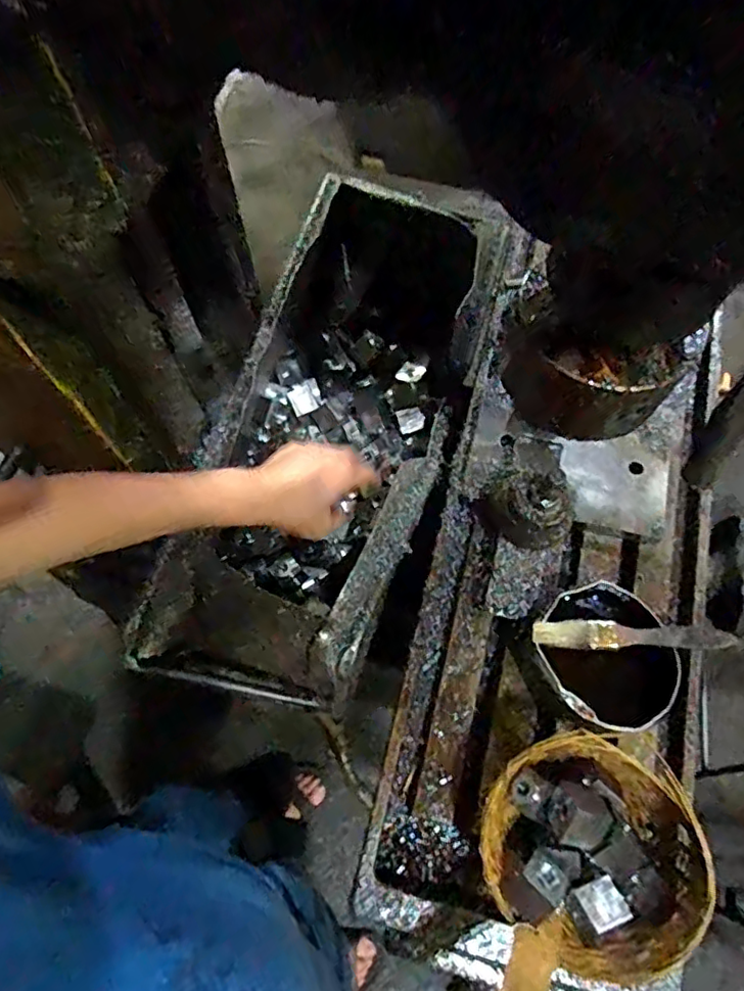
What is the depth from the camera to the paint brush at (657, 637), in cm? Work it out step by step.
Edges: (532, 637), (743, 638)
Actual size parallel to the image plane ~ 16.1 cm
Size in the image = sqrt((743 - 532)**2 + (638 - 637)**2) = 211 px
Focal length ~ 610 px
Depth = focal length * actual size / size in the image = 610 * 16.1 / 211 = 46.5 cm
